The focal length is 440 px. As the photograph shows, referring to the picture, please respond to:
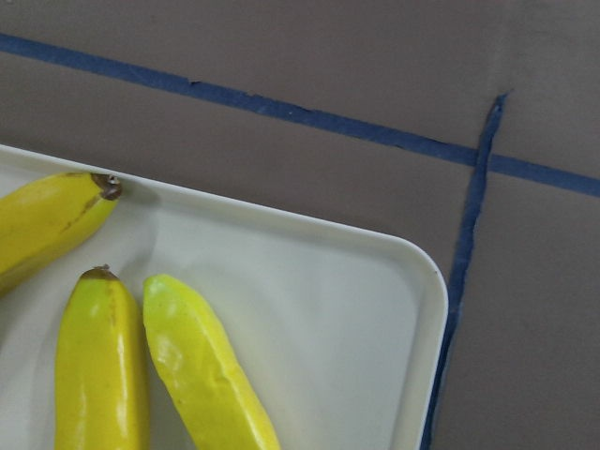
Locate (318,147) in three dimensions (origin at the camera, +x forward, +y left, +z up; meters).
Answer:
(0.244, -0.010, 0.045)

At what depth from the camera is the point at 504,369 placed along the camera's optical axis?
23.7 cm

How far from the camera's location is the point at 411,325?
232mm

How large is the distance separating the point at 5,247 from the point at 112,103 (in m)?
0.094

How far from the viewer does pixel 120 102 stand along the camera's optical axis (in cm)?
24.1

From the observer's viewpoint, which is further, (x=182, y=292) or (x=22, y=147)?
(x=22, y=147)

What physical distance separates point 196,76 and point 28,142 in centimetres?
9.8

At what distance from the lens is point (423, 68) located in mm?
251

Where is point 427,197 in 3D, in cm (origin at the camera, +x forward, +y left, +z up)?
(24.4, -7.1, 1.7)

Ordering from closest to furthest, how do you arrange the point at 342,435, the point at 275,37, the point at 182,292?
the point at 182,292 < the point at 342,435 < the point at 275,37

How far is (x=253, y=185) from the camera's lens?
0.240m

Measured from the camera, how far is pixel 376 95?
24.8cm

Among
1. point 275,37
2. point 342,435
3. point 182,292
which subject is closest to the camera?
point 182,292

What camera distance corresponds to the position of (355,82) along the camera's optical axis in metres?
0.248

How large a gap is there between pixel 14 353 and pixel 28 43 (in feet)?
0.553

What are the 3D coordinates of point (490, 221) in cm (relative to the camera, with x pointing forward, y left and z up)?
(24.4, -10.7, 0.3)

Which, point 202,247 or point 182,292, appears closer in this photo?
point 182,292

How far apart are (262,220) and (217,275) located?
3.7 centimetres

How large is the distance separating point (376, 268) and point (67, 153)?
17.9 centimetres

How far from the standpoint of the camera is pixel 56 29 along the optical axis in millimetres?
243

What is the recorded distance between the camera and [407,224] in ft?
0.793

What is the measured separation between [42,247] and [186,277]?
68 millimetres
